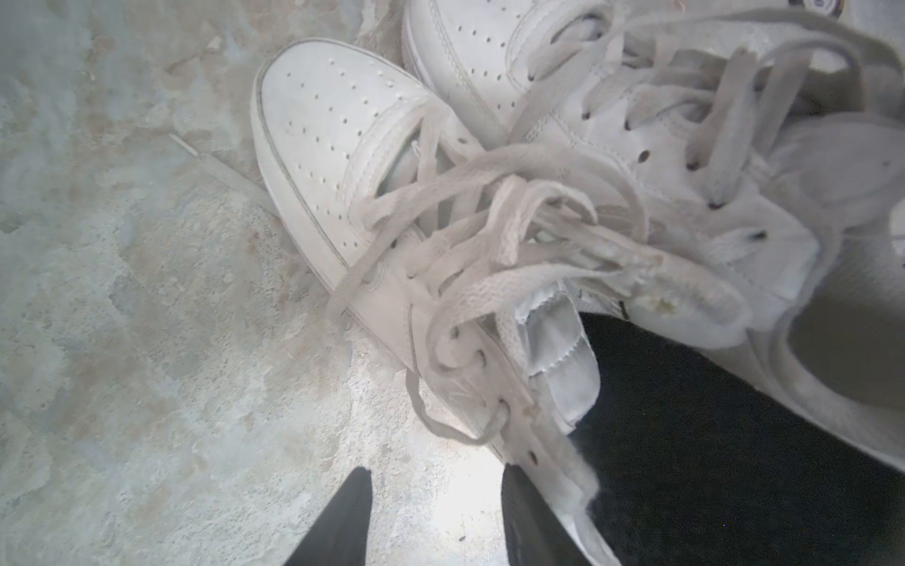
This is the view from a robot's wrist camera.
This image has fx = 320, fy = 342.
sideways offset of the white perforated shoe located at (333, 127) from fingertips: left by 5 centimeters
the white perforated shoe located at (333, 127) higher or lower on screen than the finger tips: higher
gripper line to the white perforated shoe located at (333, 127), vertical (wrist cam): up by 9 centimeters
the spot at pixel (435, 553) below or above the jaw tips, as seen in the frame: below
